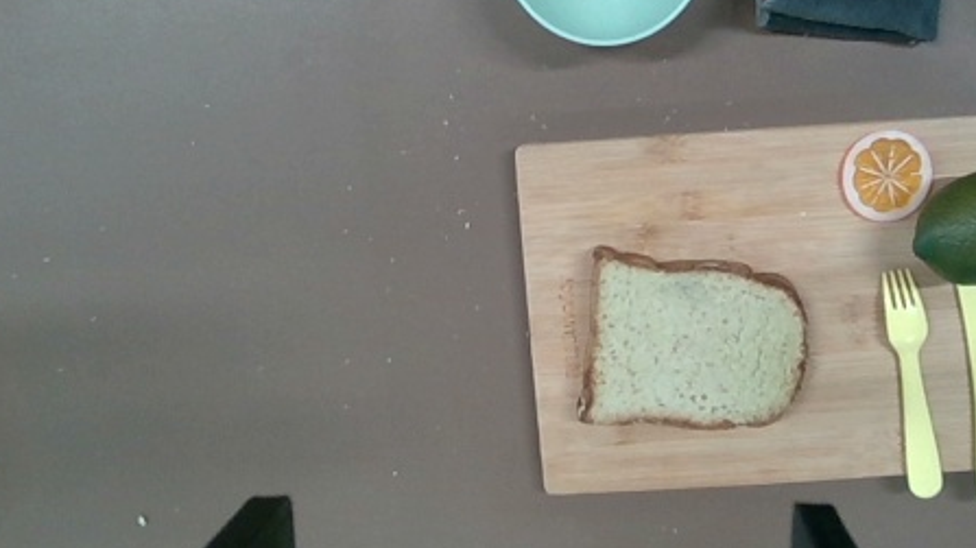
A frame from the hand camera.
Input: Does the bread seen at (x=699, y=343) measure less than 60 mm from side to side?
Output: no
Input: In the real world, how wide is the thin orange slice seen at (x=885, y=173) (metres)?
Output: roughly 0.056 m
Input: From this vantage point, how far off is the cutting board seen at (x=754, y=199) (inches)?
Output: 21.3 in, roughly.
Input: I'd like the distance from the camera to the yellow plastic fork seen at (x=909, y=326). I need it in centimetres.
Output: I'd say 54.2 cm.
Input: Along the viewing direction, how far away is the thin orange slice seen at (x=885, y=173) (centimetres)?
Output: Roughly 53.2 cm.
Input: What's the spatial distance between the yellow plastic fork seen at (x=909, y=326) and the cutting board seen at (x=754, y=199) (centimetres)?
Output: Approximately 12.9 cm.
